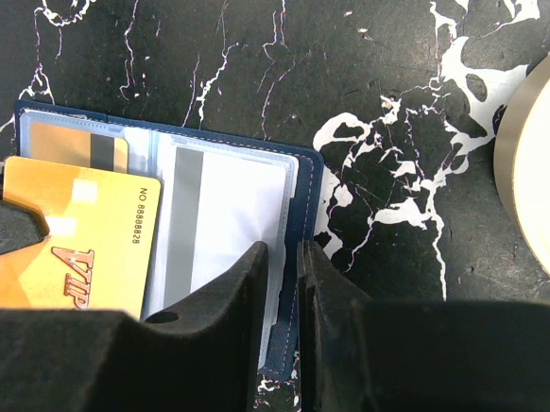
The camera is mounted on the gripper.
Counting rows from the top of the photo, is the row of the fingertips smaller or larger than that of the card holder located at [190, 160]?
larger
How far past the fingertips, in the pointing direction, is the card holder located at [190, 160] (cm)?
3.3 cm
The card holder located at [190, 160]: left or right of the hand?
left
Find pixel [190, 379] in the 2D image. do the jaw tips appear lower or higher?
higher
